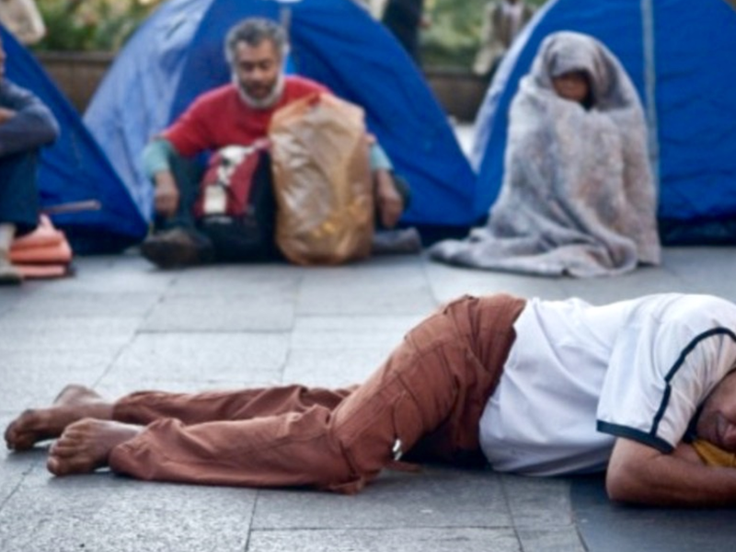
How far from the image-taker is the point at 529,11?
2004 cm

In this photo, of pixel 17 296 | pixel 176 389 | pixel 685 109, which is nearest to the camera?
pixel 176 389

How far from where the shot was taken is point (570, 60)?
853 centimetres

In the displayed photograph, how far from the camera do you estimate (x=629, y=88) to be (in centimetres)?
870

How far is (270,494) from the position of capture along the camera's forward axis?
4.24 meters

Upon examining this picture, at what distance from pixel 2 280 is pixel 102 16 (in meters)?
11.9

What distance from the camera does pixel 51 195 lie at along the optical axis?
920 cm

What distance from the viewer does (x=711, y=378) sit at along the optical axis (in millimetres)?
3928

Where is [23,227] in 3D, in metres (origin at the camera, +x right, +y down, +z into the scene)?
(-1.55, -0.22, 8.27)

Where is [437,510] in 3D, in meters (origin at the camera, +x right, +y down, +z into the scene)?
(0.16, 0.53, 4.13)

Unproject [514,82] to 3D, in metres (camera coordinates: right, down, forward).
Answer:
(0.77, -1.02, 9.55)

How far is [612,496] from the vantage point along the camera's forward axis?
4.03m

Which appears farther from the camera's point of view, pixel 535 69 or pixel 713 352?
pixel 535 69

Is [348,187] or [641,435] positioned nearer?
[641,435]

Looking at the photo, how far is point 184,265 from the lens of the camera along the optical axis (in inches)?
340

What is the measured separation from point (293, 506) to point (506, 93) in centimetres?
567

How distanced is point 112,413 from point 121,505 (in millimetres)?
631

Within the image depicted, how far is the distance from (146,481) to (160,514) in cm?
28

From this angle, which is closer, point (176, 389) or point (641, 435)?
point (641, 435)

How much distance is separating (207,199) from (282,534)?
4990mm

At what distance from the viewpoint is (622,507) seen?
4.09 metres

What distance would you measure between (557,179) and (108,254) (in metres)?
2.33

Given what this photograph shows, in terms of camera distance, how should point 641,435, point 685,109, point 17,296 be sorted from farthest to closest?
point 685,109, point 17,296, point 641,435
